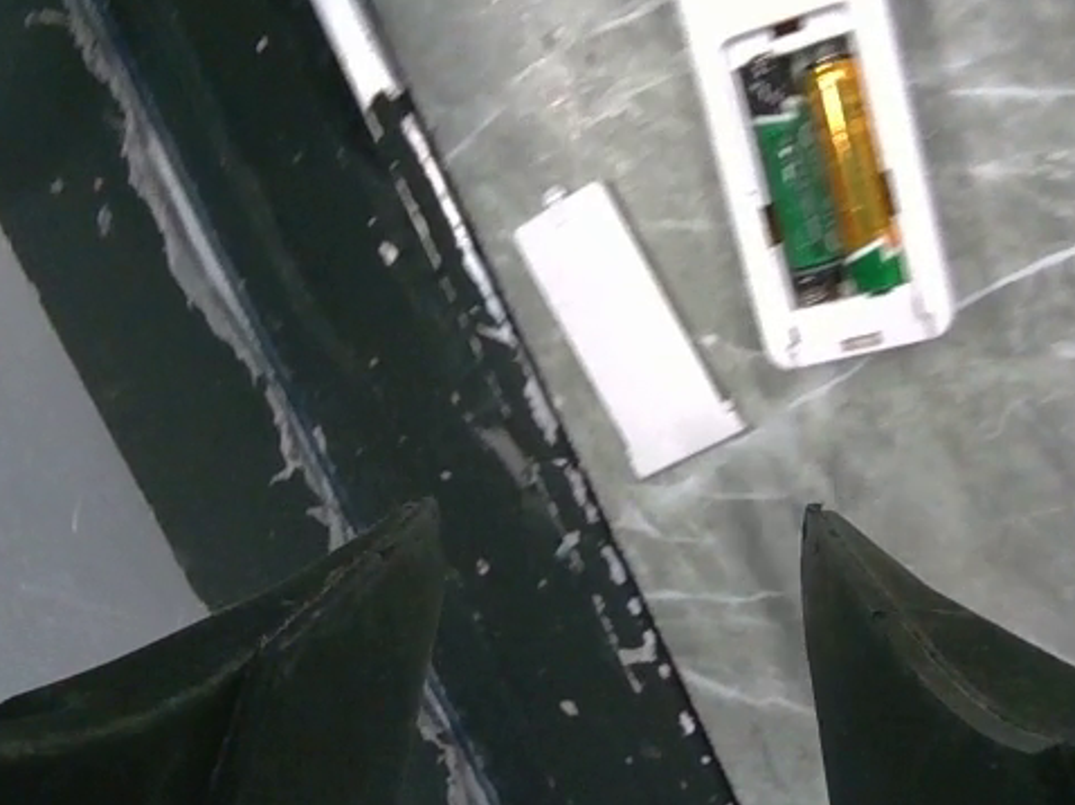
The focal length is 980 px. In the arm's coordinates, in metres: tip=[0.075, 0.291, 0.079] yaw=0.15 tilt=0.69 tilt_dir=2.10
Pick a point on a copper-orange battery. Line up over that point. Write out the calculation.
Copper-orange battery: pixel (851, 156)
Where the gripper would land: (720, 421)
Gap right in the image ~ 0.028 m
Gap up in the image ~ 0.055 m
Image right, in the arm's axes = (cos(yaw), sin(yaw)) = (cos(0.15), sin(0.15)) = (0.989, 0.149)
Image up, in the arm's axes = (-sin(yaw), cos(yaw)) = (-0.149, 0.989)
Move = gap right * image right + gap up * image up = 0.028 * (0.989, 0.149) + 0.055 * (-0.149, 0.989) = (0.019, 0.059) m
New position = tip + move = (0.075, 0.291) + (0.019, 0.059) = (0.094, 0.350) m
Length of the move = sqrt(0.019**2 + 0.059**2) = 0.062 m
Lined up before moving (within 0.02 m)? 0.062 >= 0.02, so no
